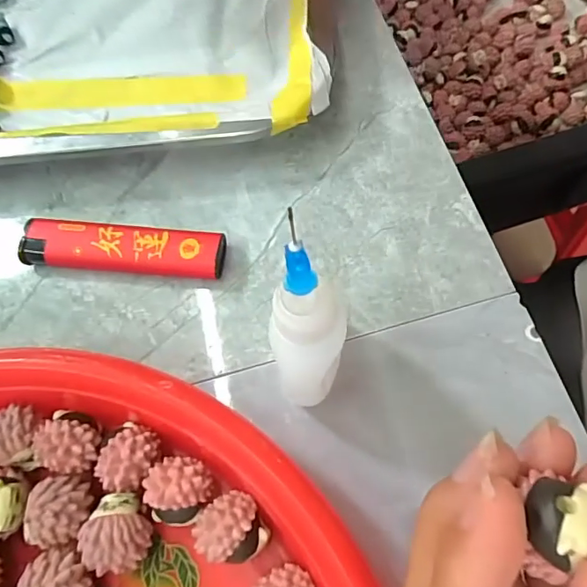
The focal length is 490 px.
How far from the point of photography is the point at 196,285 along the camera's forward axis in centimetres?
18.7

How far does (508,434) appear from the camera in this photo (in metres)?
0.158

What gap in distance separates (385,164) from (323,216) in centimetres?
3.5

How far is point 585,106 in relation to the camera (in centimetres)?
48.7

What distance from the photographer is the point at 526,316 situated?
17.3 centimetres

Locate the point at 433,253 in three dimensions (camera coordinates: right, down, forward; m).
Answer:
(0.053, -0.015, 0.185)

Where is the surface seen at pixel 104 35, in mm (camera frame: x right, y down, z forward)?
(-91, -124, 236)

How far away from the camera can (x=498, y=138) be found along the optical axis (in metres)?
0.478

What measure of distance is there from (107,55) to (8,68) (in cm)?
4.8

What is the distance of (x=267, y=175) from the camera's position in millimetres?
203

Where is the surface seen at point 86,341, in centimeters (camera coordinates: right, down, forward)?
(-7.7, 1.8, 18.3)

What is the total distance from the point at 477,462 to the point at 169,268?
125mm

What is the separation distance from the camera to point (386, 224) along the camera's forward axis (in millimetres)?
191

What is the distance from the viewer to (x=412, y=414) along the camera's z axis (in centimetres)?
16.4

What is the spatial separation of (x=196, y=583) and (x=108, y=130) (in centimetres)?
16.4

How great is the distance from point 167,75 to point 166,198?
6.4 centimetres

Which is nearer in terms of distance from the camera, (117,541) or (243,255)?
(117,541)

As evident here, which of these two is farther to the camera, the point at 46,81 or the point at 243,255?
the point at 46,81

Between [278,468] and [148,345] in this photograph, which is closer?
[278,468]

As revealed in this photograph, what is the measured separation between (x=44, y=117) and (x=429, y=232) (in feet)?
0.591

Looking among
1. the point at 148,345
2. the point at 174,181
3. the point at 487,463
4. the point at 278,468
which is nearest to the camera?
the point at 487,463

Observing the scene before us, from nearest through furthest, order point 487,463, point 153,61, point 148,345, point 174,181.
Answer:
point 487,463, point 148,345, point 174,181, point 153,61

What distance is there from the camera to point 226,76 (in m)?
0.222
